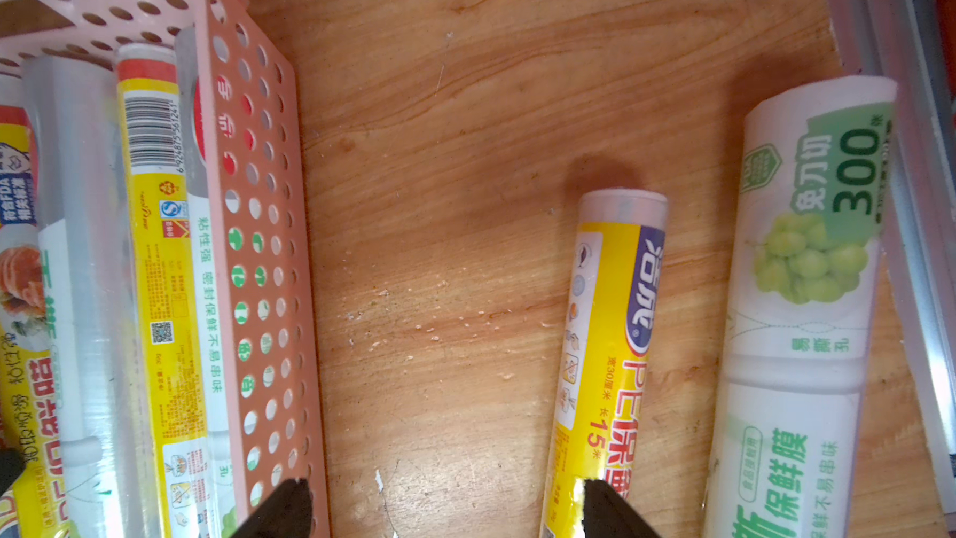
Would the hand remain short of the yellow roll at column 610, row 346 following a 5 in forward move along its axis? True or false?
false
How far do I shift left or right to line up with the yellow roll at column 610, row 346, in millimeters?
71 mm to the right
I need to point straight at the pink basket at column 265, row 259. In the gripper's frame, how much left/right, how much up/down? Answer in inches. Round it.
4 in to the left, 1 in up
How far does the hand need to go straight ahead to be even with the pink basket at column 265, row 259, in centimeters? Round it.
about 10 cm
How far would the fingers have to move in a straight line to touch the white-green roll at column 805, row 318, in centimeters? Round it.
about 16 cm
